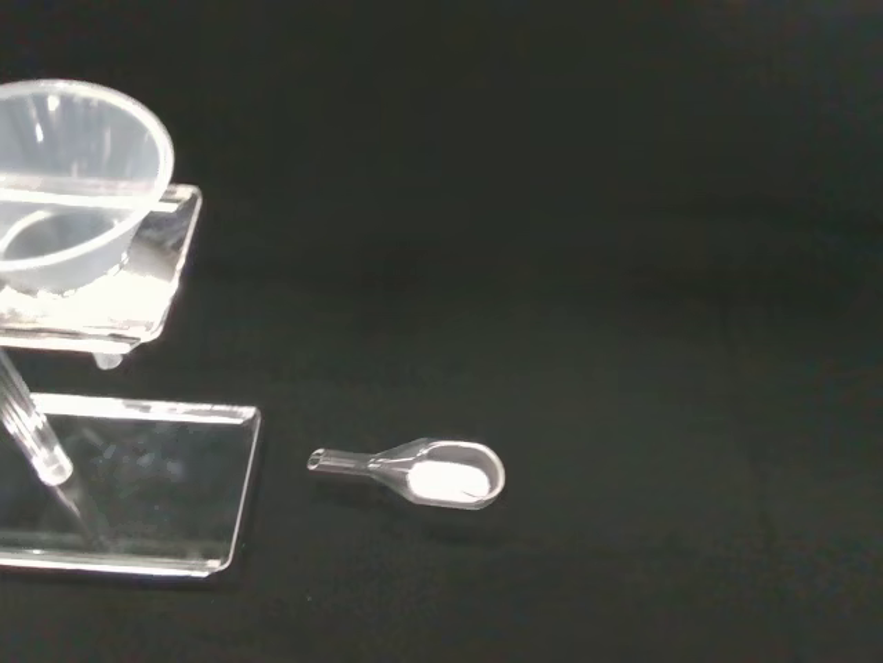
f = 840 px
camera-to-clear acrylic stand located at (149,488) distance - 45.2 centimetres
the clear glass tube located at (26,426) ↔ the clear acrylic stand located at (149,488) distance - 7.2 centimetres
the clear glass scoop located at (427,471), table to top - 2.1 centimetres
